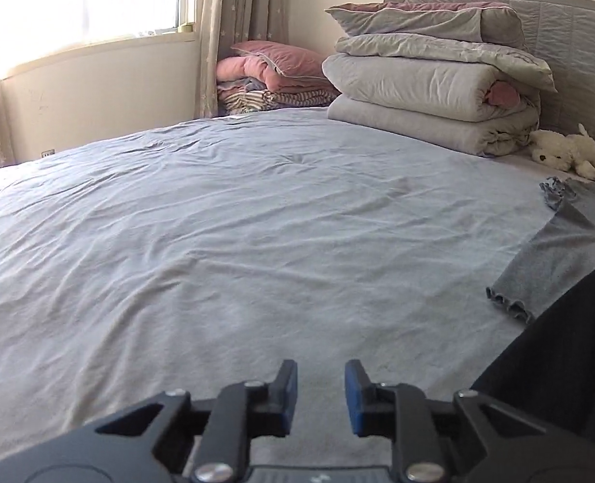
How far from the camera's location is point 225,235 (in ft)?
1.268

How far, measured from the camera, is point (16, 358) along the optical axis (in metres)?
0.210

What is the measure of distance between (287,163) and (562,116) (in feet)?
3.392

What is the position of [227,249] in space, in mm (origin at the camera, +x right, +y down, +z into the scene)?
(-70, 7, 358)

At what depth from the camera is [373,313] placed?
0.880 ft

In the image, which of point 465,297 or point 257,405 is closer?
point 257,405

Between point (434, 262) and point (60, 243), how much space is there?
43.7 centimetres

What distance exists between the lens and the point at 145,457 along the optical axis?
5.8 cm

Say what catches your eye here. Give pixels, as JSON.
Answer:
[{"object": "black garment", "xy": [580, 357]}]

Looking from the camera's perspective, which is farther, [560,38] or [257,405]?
[560,38]

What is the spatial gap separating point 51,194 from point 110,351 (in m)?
0.524

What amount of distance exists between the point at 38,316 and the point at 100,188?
37.3 cm

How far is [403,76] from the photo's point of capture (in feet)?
3.041

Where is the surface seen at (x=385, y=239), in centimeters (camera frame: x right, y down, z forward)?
(9.4, -0.3, 38.0)

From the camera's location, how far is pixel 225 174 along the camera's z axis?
0.603 metres

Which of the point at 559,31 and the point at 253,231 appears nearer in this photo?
the point at 253,231

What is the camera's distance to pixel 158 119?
2061mm

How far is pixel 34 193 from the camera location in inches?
23.78
